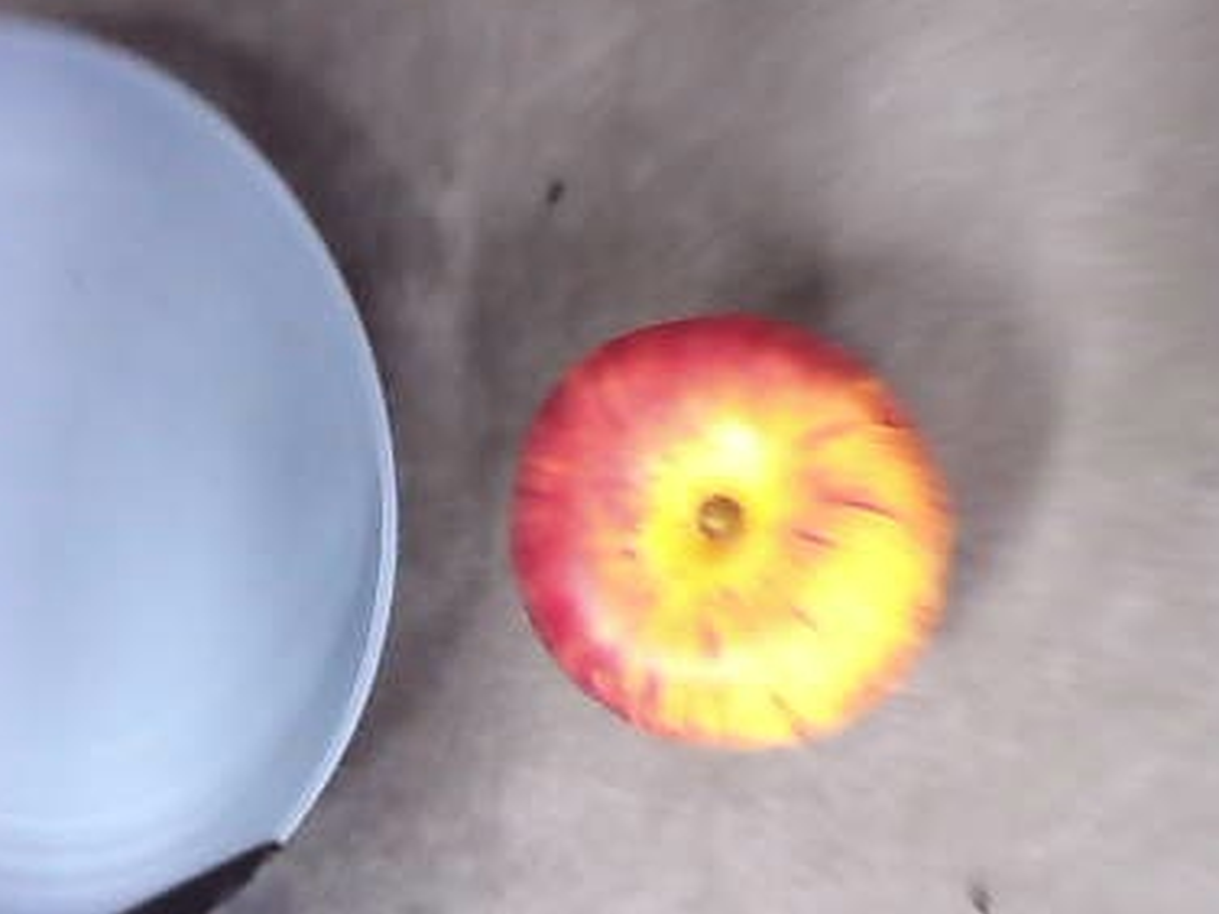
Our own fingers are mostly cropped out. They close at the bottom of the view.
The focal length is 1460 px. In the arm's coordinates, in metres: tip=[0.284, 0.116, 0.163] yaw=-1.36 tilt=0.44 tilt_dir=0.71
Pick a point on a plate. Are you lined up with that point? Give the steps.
Plate: pixel (72, 491)
Where the gripper would land: (986, 748)
Error right in the picture ≈ -0.208 m
Error up in the picture ≈ 0.052 m
Picture right, in the arm's axes = (cos(yaw), sin(yaw)) = (cos(-1.36), sin(-1.36)) = (0.209, -0.978)
Picture up, in the arm's axes = (-sin(yaw), cos(yaw)) = (0.978, 0.209)
Move = error right × picture right + error up × picture up = -0.208 × (0.209, -0.978) + 0.052 × (0.978, 0.209) = (0.007, 0.214) m
Target = tip + move = (0.284, 0.116) + (0.007, 0.214) = (0.291, 0.330) m
Length of the move = √(0.007² + 0.214²) = 0.214 m
Lined up (within 0.02 m)? 0.214 ≥ 0.02, so no
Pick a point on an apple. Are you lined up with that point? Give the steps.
Apple: pixel (731, 516)
Where the gripper would land: (986, 748)
Error right in the picture ≈ -0.035 m
Error up in the picture ≈ 0.041 m
Picture right, in the arm's axes = (cos(yaw), sin(yaw)) = (cos(-1.36), sin(-1.36)) = (0.209, -0.978)
Picture up, in the arm's axes = (-sin(yaw), cos(yaw)) = (0.978, 0.209)
Move = error right × picture right + error up × picture up = -0.035 × (0.209, -0.978) + 0.041 × (0.978, 0.209) = (0.033, 0.043) m
Target = tip + move = (0.284, 0.116) + (0.033, 0.043) = (0.317, 0.159) m
Length of the move = √(0.033² + 0.043²) = 0.054 m
Lined up (within 0.02 m)? 0.054 ≥ 0.02, so no
